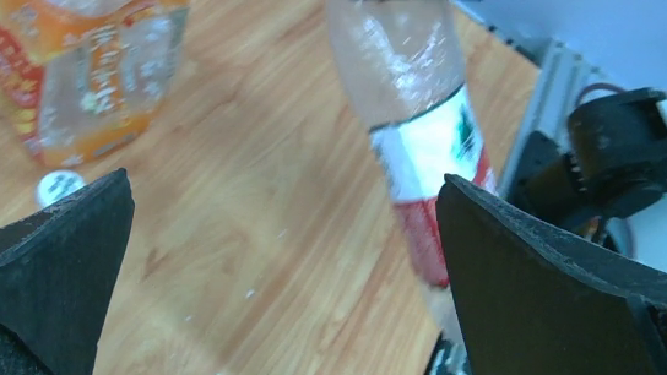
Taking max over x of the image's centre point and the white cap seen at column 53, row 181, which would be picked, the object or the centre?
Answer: the centre
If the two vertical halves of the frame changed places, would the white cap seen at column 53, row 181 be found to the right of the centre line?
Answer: yes
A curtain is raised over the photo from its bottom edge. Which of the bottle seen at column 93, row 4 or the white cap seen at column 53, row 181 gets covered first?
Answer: the white cap
